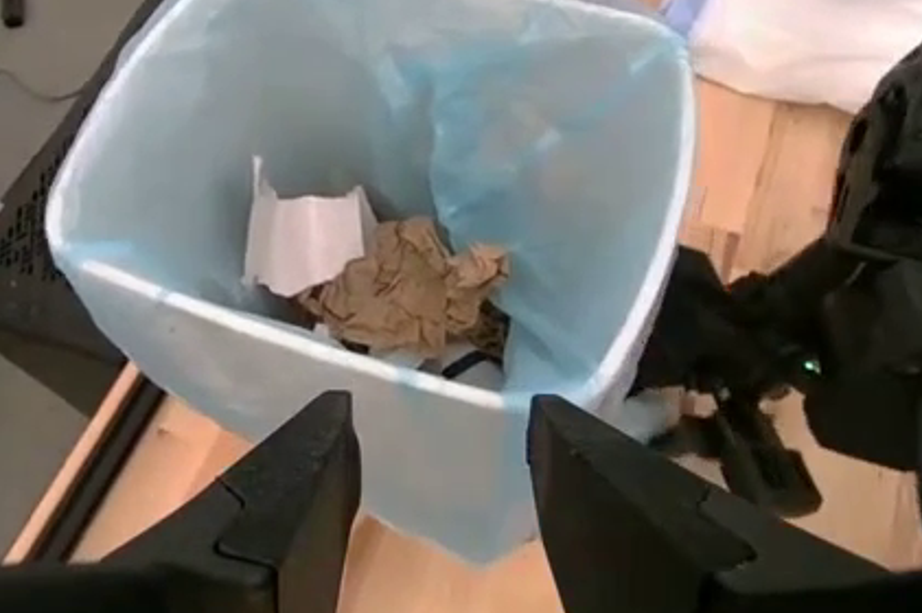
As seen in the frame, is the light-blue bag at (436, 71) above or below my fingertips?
above
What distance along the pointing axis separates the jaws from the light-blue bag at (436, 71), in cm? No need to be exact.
25 centimetres
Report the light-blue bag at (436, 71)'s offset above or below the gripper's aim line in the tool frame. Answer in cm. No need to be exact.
up: 5 centimetres
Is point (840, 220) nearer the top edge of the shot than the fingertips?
yes
